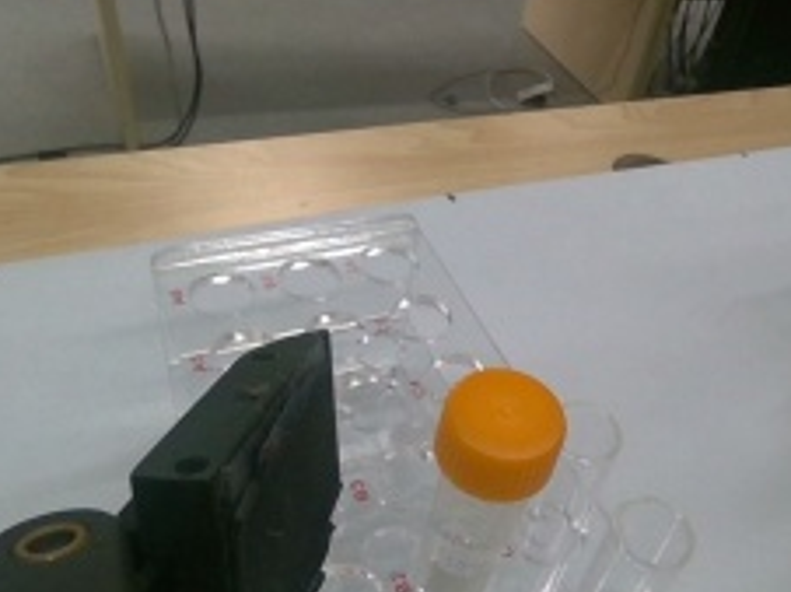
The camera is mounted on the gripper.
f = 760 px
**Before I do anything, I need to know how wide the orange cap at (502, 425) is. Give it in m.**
around 0.020m

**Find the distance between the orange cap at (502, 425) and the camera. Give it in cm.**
around 12.3cm

